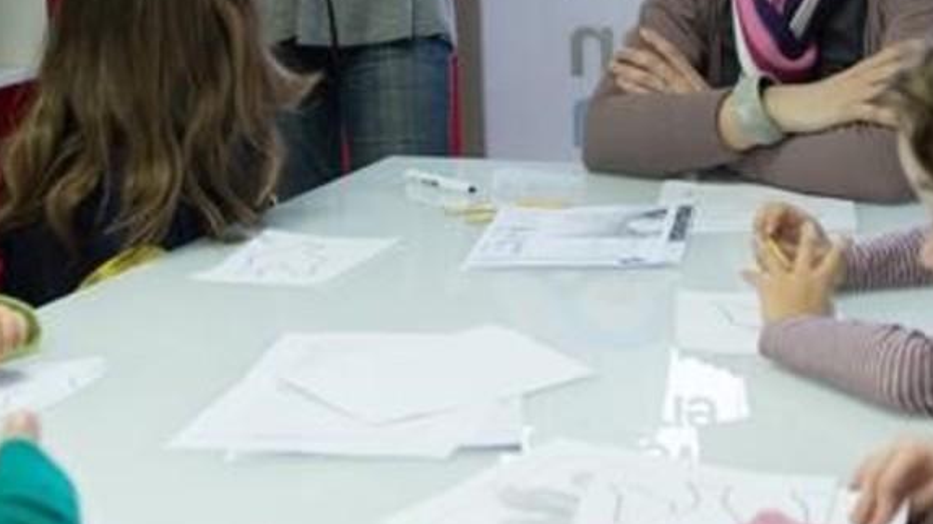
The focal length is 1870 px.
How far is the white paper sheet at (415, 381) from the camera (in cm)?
156.1
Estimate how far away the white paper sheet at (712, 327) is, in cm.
172.7
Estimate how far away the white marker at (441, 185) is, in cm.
235.4
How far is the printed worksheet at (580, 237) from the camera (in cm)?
205.1
